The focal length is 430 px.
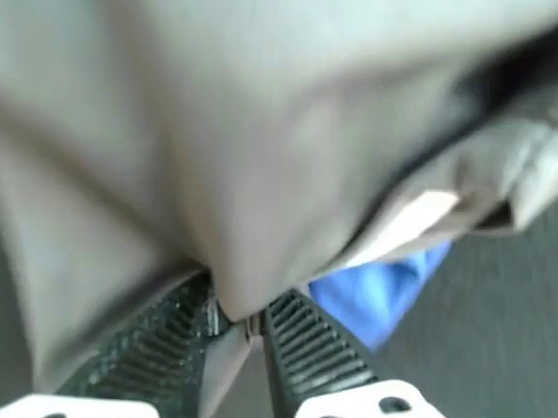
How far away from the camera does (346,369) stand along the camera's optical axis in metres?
0.10

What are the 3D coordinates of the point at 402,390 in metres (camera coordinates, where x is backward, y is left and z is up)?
(-0.096, -0.026, -0.039)

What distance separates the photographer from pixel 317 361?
4.23 inches

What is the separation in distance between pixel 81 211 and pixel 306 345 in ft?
0.31

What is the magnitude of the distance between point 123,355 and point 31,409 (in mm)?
22

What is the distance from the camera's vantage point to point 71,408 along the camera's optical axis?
0.09m

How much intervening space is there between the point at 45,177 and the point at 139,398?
0.09 meters

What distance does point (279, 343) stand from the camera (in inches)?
4.52

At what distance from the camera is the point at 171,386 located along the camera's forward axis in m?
0.10

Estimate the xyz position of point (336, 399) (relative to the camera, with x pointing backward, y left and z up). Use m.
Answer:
(-0.094, -0.012, -0.040)

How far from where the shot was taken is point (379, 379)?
0.10m

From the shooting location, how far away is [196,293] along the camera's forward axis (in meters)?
0.13

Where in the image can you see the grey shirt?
(263,150)

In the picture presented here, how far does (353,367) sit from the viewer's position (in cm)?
10.5
